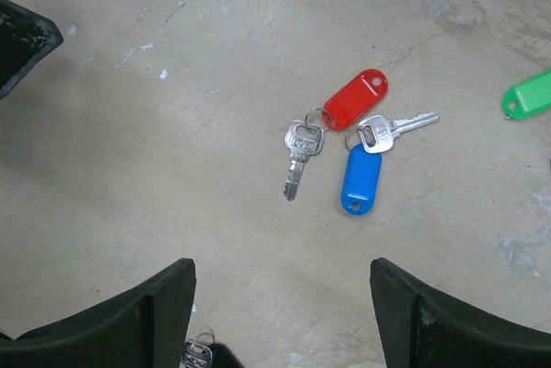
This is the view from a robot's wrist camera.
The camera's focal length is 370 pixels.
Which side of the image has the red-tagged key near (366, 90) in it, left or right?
Right.
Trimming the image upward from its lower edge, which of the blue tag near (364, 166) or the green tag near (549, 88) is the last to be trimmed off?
The green tag.
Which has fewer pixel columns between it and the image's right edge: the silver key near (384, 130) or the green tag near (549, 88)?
The green tag.
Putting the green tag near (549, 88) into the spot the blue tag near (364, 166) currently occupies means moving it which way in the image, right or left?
Left.
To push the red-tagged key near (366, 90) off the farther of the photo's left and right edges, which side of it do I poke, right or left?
Right.
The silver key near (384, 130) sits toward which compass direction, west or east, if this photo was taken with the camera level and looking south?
West.
